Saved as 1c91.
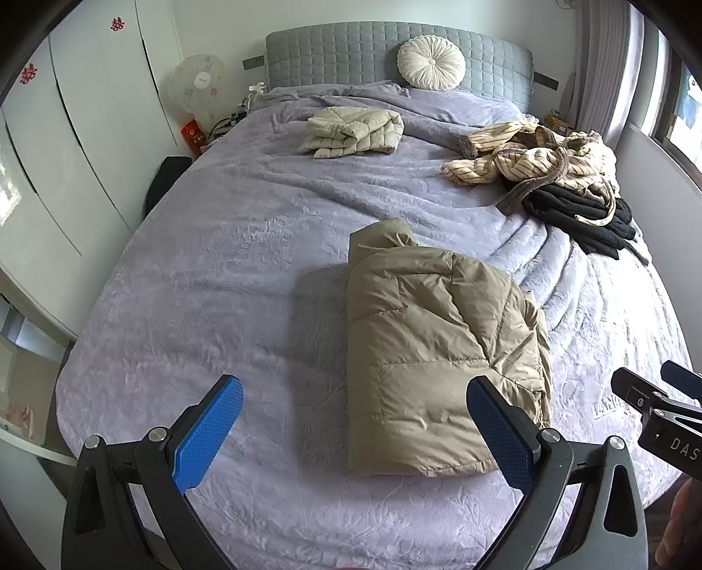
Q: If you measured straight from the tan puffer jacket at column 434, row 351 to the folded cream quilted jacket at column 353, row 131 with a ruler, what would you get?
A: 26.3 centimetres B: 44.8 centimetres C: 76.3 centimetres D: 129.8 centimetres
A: C
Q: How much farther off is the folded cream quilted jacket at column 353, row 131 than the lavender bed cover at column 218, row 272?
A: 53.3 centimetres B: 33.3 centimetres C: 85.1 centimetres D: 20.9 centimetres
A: D
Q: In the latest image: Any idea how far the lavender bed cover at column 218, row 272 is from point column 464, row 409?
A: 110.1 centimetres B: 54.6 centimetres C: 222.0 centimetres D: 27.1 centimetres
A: B
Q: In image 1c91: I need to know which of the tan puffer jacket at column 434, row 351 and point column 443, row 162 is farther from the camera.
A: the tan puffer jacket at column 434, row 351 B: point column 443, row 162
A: B
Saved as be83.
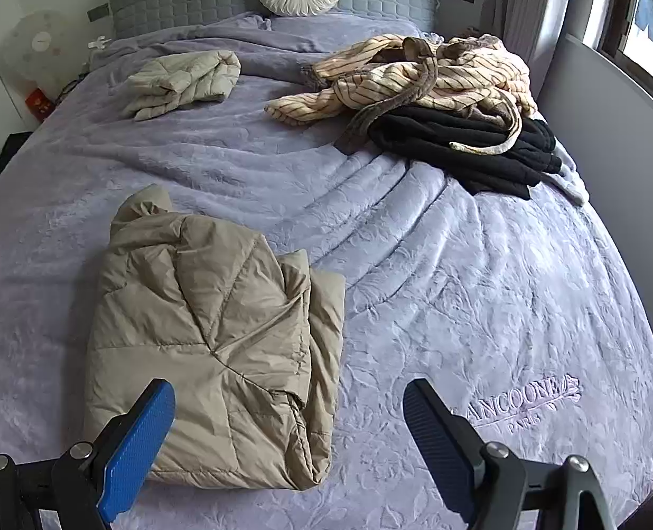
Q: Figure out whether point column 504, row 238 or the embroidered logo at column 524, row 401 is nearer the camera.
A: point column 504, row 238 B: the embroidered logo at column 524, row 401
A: B
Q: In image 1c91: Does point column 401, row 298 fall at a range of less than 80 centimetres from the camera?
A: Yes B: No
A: A
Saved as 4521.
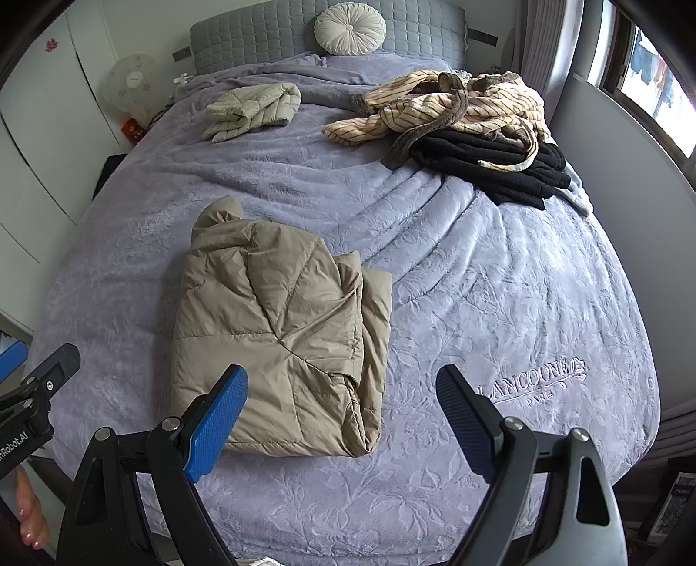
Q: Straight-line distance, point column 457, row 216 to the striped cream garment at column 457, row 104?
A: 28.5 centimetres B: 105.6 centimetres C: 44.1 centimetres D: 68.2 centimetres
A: A
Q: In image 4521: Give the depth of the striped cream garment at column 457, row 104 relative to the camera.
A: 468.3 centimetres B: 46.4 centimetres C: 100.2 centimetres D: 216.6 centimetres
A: B
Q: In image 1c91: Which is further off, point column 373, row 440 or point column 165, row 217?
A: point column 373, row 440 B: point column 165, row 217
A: B
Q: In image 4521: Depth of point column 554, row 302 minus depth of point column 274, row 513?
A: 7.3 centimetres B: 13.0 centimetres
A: B
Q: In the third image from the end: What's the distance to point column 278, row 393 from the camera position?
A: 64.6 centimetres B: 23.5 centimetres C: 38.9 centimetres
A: C
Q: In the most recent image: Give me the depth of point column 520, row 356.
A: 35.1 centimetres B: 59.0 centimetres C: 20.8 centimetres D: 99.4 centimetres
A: A
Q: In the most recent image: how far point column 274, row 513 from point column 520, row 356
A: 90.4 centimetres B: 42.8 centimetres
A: B
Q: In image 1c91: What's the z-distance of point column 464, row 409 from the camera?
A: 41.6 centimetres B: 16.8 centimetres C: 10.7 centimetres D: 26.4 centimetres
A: D
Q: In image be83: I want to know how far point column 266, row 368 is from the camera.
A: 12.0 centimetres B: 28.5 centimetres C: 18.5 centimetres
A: B
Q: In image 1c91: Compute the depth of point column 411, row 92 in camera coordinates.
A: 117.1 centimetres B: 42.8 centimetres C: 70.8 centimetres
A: A
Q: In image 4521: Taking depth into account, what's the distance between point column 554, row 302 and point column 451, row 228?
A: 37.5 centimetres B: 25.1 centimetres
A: B
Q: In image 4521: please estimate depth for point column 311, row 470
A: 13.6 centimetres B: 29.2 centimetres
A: B
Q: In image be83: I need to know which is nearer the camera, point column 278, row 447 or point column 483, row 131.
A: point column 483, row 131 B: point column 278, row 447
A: B
